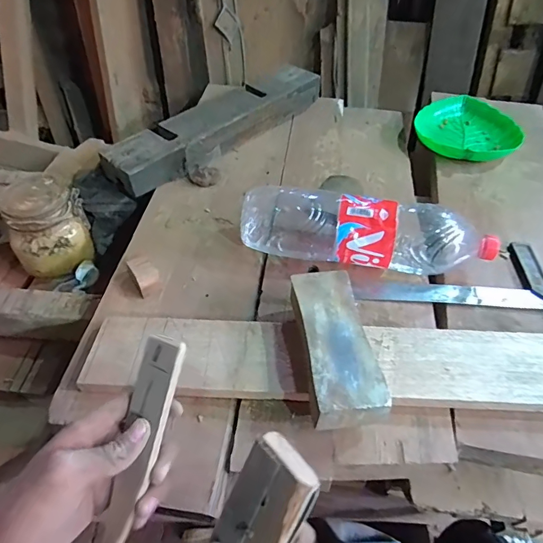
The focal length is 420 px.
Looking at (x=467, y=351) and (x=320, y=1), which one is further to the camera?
(x=320, y=1)

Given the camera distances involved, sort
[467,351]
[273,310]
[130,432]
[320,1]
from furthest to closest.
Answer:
[320,1]
[273,310]
[467,351]
[130,432]

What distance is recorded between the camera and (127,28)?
901 millimetres

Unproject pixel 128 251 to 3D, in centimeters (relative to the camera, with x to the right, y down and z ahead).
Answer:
(-19.6, -2.8, 57.2)

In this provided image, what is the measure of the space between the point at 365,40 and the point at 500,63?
34.8 cm

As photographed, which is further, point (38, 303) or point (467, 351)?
point (38, 303)

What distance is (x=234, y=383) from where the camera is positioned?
0.421 metres

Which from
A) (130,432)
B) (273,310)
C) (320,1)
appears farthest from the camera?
(320,1)

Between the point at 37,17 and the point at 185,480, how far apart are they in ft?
4.468

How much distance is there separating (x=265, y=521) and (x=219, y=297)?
0.295 metres

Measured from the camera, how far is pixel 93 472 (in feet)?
0.839

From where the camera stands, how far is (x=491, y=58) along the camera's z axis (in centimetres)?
98.0

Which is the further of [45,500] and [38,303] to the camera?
[38,303]

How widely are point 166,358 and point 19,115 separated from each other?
94.7cm

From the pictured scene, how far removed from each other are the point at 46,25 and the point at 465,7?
1.135 meters

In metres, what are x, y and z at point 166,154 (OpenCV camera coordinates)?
(-0.162, -0.181, 0.646)

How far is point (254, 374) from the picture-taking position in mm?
429

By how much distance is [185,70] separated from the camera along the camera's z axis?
3.093 feet

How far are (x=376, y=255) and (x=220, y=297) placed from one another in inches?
7.88

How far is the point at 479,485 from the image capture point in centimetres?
47.9

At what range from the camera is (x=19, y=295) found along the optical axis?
564 mm

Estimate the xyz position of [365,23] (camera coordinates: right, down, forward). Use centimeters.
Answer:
(19.5, -51.6, 87.1)

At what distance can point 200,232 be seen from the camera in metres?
0.601
